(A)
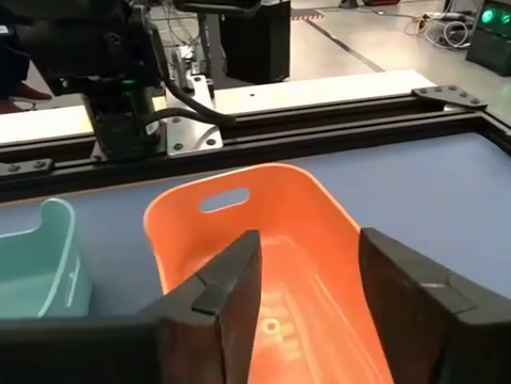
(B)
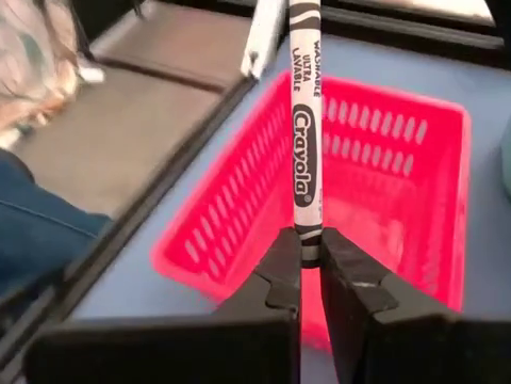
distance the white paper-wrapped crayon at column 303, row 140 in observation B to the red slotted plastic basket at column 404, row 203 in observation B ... 5.6 in.
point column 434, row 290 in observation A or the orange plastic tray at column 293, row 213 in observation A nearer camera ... Point column 434, row 290 in observation A.
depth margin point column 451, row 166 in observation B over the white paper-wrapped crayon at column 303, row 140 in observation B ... 3.1 in.
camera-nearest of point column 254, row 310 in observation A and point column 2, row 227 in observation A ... Point column 254, row 310 in observation A.
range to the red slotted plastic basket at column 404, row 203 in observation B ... 8.4 in.
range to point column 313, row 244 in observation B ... 4.0 in.
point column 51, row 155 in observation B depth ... 57.3 in.
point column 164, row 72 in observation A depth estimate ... 11.6 in.
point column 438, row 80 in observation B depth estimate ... 12.2 in.
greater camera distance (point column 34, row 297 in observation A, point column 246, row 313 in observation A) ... Point column 34, row 297 in observation A.
